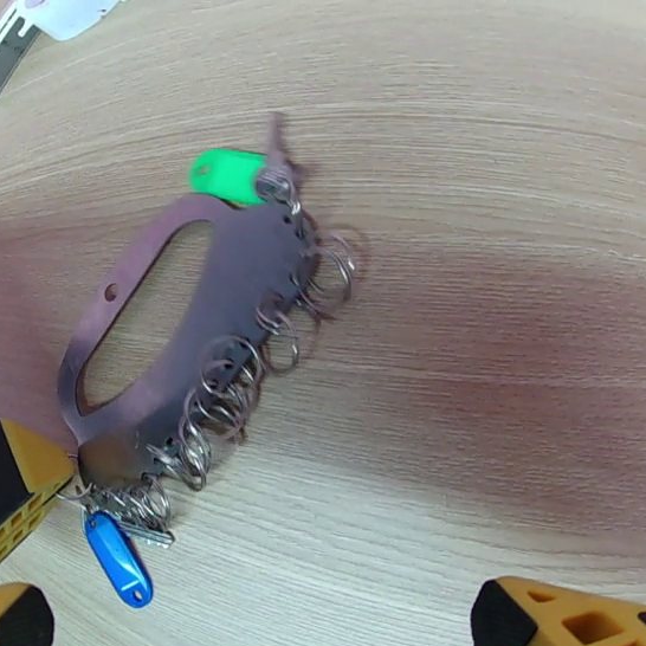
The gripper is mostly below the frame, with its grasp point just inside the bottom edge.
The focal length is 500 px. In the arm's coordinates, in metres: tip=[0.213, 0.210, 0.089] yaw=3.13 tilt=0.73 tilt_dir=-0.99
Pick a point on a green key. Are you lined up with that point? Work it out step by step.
Green key: at (228, 176)
Going straight down, the gripper lands at: (369, 538)
Error right in the image ≈ -0.051 m
Error up in the image ≈ 0.138 m
Image right, in the arm's axes = (cos(yaw), sin(yaw)) = (cos(3.13), sin(3.13)) = (-1.000, 0.012)
Image up, in the arm's axes = (-sin(yaw), cos(yaw)) = (-0.012, -1.000)
Move = error right × image right + error up × image up = -0.051 × (-1.000, 0.012) + 0.138 × (-0.012, -1.000) = (0.049, -0.139) m
Goal = tip + move = (0.213, 0.210) + (0.049, -0.139) = (0.262, 0.071) m
Length of the move = √(0.049² + (-0.139)²) = 0.147 m
Lined up (within 0.02 m)? 0.147 ≥ 0.02, so no
